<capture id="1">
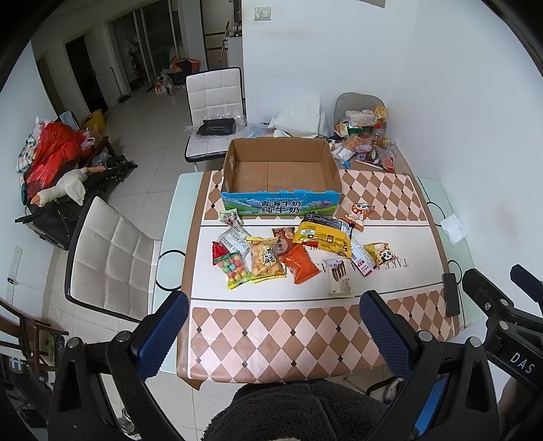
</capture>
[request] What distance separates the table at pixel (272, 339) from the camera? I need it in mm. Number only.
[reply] 457
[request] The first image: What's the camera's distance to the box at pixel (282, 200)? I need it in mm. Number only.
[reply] 560
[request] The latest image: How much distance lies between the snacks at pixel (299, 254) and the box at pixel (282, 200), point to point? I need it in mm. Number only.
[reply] 156
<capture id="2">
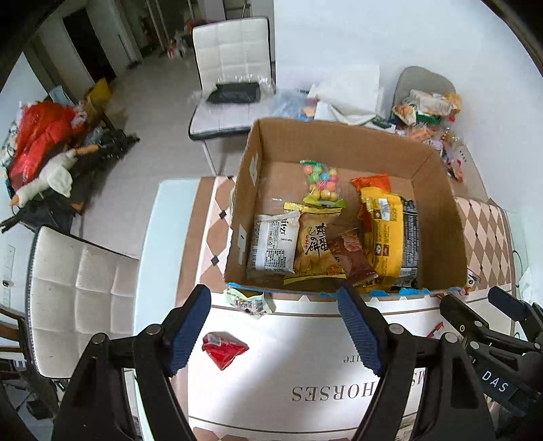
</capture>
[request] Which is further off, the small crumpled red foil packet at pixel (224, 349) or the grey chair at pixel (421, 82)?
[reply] grey chair
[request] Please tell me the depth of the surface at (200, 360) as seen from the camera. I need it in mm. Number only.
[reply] 276
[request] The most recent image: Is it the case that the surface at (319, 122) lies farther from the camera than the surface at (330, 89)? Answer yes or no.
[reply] No
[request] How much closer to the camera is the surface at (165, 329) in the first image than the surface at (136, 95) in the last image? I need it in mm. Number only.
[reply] 1708
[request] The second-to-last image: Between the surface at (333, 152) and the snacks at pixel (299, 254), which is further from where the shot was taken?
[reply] surface at (333, 152)
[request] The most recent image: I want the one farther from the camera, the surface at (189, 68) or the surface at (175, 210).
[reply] surface at (189, 68)
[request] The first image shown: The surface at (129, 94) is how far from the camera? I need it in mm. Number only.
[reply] 2942
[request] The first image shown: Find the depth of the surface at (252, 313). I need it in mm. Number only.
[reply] 488
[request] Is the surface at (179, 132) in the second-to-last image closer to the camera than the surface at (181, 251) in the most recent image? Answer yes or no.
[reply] No
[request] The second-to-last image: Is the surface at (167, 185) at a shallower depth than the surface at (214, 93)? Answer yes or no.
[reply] No
